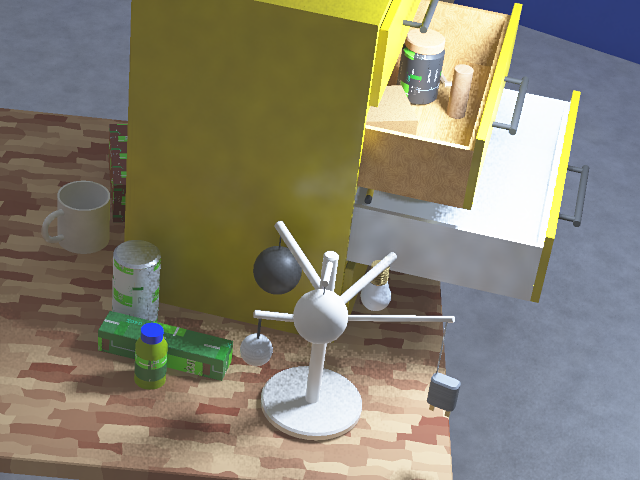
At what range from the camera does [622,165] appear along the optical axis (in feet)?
14.29

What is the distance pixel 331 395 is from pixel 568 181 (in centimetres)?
239.2

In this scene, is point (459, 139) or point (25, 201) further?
point (25, 201)

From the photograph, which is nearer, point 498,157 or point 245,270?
point 245,270

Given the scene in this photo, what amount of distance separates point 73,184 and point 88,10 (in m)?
2.67

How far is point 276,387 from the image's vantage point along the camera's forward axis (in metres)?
2.00

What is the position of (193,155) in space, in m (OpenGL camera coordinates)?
(-0.172, 0.115, -1.985)

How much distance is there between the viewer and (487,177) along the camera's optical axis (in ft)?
7.39

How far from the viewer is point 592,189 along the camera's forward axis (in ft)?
13.89

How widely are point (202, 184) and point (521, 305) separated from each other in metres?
1.89

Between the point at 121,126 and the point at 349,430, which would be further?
the point at 121,126

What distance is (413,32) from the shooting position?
6.969ft

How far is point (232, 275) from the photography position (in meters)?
2.09

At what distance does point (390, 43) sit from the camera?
6.166 ft

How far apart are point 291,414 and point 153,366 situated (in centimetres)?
19.7

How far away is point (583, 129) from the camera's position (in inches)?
177.25

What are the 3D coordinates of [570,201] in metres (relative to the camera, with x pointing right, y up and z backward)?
(0.716, 0.110, -4.172)
